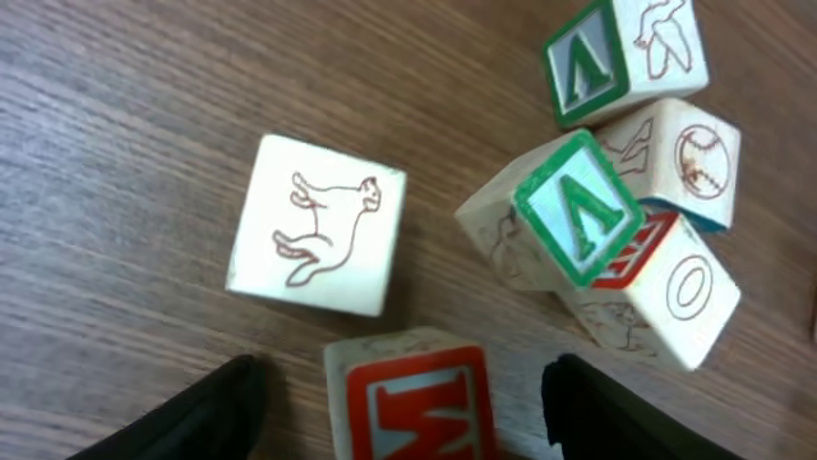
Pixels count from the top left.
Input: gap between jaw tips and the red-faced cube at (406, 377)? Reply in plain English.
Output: About 0.014m straight-line.
